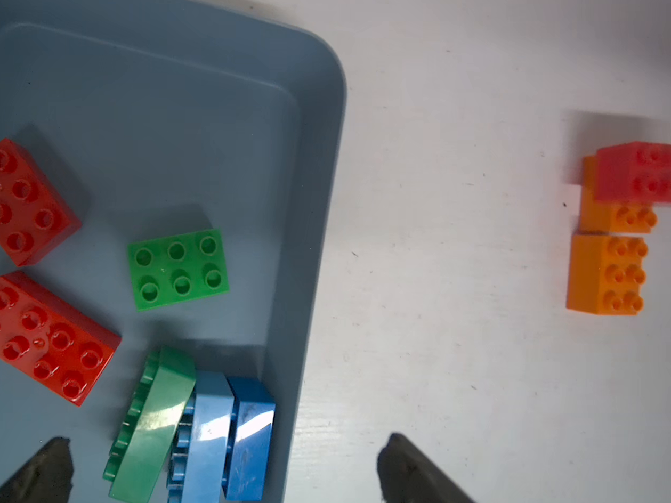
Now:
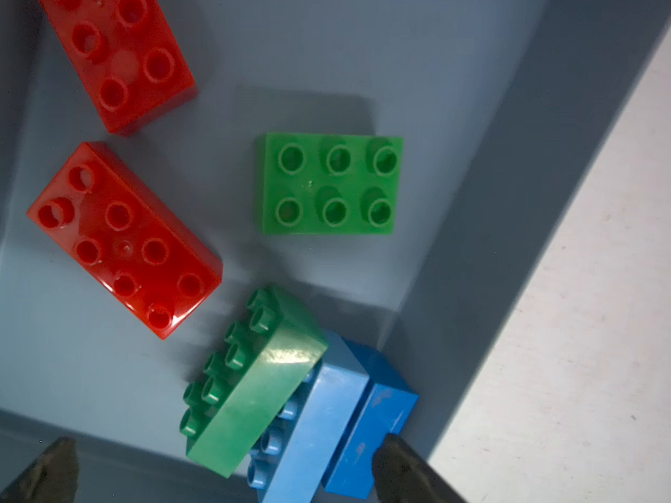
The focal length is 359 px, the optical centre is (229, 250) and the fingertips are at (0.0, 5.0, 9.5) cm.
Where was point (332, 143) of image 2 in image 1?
[170, 241]
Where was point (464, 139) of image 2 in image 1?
[273, 216]
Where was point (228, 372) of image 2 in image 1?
[130, 419]
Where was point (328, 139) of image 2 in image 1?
[168, 240]
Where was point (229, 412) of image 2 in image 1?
[134, 450]
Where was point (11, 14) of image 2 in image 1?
out of view
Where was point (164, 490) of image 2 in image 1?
out of view
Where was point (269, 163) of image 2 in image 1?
[130, 263]
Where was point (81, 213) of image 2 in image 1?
[3, 325]
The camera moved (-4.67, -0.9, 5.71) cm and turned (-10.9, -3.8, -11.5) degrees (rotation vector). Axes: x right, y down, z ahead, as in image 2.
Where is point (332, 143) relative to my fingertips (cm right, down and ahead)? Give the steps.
Same point in image 1: (170, 241)
Lens distortion: small
Without the rotation = (170, 241) rotated by (10.9, 3.8, 11.5) degrees = (203, 163)
Parallax in x = 203 - 332 = -129 px
Pixels from centre = 203 - 229 = -26 px
Depth = (focal length * move right - pixels from centre * move ahead) / parallax = (359 * (-4.67) - (-26) * 5.71) / (-129) = (-1676.53 - (-148.46)) / (-129) = -1528.07 / (-129) = 11.8 cm
Right of the camera ≈ 3.4 cm
Down from the camera ≈ -3.3 cm
Offset = (right, down, depth) - fingertips = (3.4, -3.3, 11.8) - (0.0, 5.0, 9.5) = (3.4, -8.3, 2.3) cm
Between the fingers? no
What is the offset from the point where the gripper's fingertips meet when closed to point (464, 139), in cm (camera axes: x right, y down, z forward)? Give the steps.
Same point in image 1: (273, 216)
Lens distortion: small
Without the rotation = (273, 216) rotated by (10.9, 3.8, 11.5) degrees = (313, 157)
Parallax in x = 313 - 464 = -151 px
Pixels from centre = 313 - 229 = 84 px
Depth = (focal length * move right - pixels from centre * move ahead) / parallax = (359 * (-4.67) - 84 * 5.71) / (-151) = (-1676.53 - 479.64) / (-151) = -2156.17 / (-151) = 14.3 cm
Right of the camera ≈ 9.4 cm
Down from the camera ≈ -4.1 cm
Offset = (right, down, depth) - fingertips = (9.4, -4.1, 14.3) - (0.0, 5.0, 9.5) = (9.4, -9.1, 4.8) cm
Between the fingers? no
